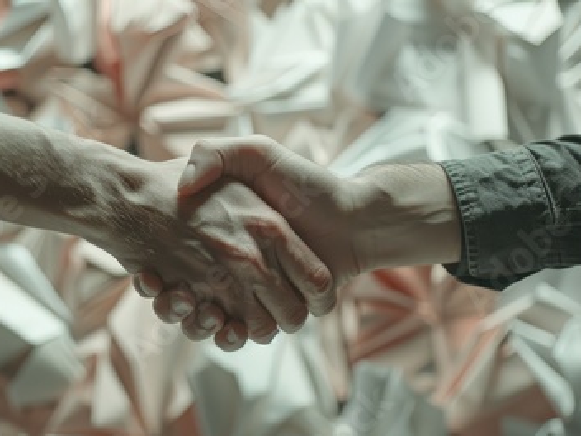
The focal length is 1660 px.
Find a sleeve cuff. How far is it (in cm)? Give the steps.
Pixel: (500, 217)
Edges: (497, 152), (502, 288)
Size in the image = √((502 − 497)² + (288 − 152)²) = 136 px
Actual size ≈ 8.8 cm
Distance = focal length × actual size / size in the image = 1660 × 8.8 / 136 = 107.4 cm
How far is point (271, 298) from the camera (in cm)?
112.6
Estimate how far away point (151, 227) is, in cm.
110.2
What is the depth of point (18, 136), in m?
1.050
